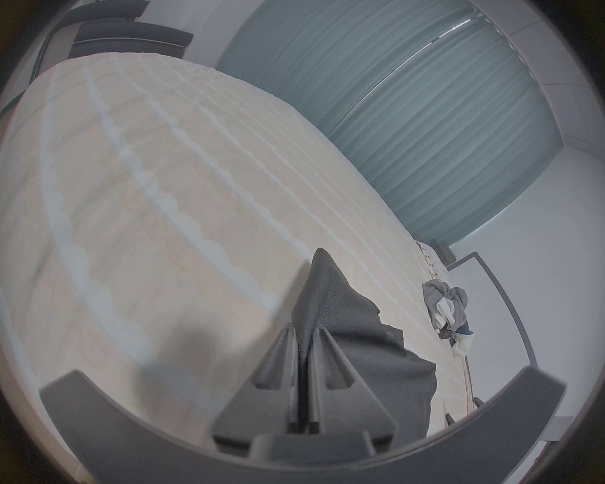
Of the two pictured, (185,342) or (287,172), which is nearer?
(185,342)

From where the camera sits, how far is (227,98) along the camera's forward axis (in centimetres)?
30.0

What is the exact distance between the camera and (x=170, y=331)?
68 mm

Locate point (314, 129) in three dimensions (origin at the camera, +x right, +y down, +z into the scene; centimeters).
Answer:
(8.5, -71.8, 92.1)

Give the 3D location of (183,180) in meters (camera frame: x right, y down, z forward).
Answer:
(-0.108, -0.056, 0.124)

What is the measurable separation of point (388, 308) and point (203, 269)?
27.6cm

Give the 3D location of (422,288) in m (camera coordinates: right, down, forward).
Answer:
(0.462, 0.176, 0.525)

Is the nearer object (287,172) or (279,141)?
(287,172)

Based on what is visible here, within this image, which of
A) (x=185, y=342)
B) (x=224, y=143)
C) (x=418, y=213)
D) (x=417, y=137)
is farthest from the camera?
(x=418, y=213)

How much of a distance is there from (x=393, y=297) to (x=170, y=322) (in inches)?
13.18

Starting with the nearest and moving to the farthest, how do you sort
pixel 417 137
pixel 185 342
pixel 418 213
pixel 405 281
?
pixel 185 342
pixel 405 281
pixel 417 137
pixel 418 213

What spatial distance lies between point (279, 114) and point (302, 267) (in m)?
0.636

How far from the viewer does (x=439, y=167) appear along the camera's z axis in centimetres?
112.1

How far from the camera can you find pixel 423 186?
4.131 ft

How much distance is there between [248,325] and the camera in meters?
0.101

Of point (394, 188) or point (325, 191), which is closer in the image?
point (325, 191)

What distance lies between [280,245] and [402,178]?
1593mm

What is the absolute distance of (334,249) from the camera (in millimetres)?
227

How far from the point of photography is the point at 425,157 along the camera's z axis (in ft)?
3.717

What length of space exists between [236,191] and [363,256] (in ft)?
0.762

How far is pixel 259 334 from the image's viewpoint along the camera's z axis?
10.2 centimetres

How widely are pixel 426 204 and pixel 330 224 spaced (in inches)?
63.64

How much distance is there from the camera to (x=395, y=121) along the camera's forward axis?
1077mm
